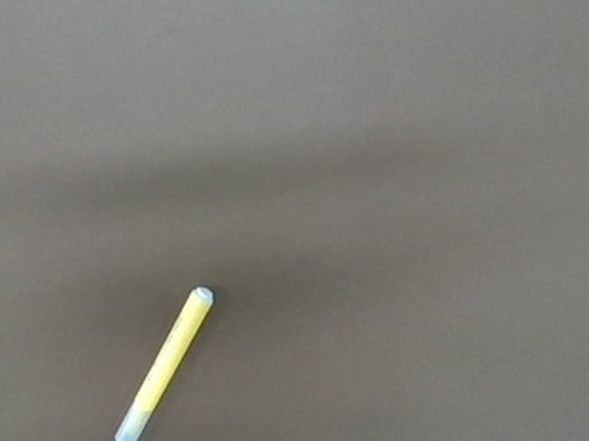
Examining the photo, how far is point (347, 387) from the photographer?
0.529 meters

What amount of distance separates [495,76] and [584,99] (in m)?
0.059

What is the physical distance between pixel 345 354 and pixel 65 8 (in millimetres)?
298

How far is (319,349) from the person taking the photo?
20.42 inches

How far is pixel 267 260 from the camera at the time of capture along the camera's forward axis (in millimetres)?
497

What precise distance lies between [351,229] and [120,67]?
0.184 m

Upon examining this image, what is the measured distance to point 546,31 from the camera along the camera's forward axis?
0.469m

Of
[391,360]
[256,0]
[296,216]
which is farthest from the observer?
[391,360]

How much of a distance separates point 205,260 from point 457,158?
0.178 m

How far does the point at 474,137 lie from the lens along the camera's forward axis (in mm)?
484

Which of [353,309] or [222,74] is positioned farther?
[353,309]

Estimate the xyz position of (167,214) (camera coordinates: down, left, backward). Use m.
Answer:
(-0.004, 0.085, -0.482)

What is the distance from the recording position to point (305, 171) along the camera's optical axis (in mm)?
482

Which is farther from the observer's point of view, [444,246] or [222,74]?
[444,246]

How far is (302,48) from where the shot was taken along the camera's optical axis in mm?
459

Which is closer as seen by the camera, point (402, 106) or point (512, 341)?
point (402, 106)

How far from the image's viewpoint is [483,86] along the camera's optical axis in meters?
0.476

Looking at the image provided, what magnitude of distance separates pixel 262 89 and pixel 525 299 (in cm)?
23.0

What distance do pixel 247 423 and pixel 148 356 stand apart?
0.284 ft

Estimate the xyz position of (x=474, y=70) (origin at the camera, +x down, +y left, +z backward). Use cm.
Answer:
(-9.4, -11.1, -47.2)

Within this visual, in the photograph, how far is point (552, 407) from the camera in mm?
546

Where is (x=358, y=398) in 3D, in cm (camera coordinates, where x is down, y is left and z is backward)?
(12.6, -4.4, -53.2)

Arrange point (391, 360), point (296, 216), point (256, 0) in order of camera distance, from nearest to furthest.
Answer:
1. point (256, 0)
2. point (296, 216)
3. point (391, 360)
